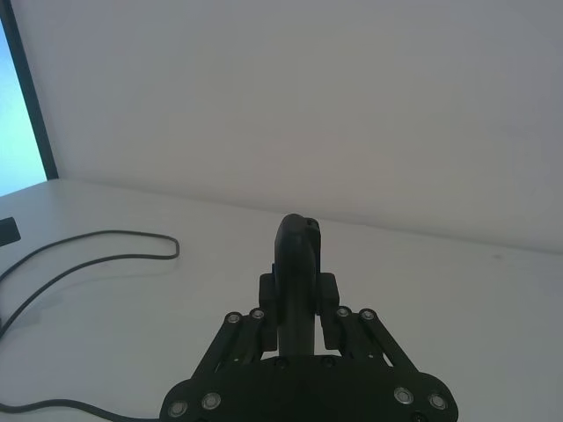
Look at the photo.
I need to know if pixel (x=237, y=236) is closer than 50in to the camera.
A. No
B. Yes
B

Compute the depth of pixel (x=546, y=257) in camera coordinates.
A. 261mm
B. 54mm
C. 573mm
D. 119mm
C

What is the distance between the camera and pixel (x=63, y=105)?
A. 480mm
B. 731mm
B

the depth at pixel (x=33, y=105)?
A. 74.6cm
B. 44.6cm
A

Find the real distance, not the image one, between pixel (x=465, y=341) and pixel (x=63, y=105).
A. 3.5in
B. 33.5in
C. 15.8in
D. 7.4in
B

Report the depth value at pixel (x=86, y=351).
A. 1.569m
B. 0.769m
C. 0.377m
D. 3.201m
C

